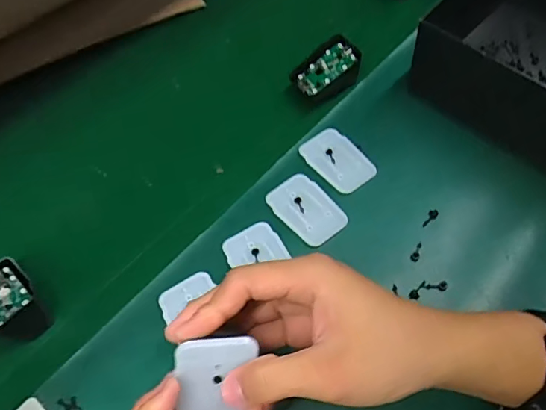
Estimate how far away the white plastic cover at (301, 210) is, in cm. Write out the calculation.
Edge pixels: (280, 184), (332, 237)
Actual span ≈ 6.5 cm
Apparent span = sqrt((332 - 280)^2 + (237 - 184)^2) = 74 px
Focal length ≈ 480 px
Distance from the camera = focal length * actual span / apparent span = 480 * 6.5 / 74 = 42.2 cm
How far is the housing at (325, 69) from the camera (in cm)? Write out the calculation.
Edge pixels: (302, 95), (356, 46)
Actual span ≈ 7.3 cm
Apparent span = sqrt((356 - 302)^2 + (95 - 46)^2) = 73 px
Distance from the camera = focal length * actual span / apparent span = 480 * 7.3 / 73 = 48.0 cm
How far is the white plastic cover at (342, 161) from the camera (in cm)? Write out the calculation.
Edge pixels: (313, 137), (362, 185)
Actual span ≈ 6.4 cm
Apparent span = sqrt((362 - 313)^2 + (185 - 137)^2) = 69 px
Distance from the camera = focal length * actual span / apparent span = 480 * 6.4 / 69 = 44.5 cm
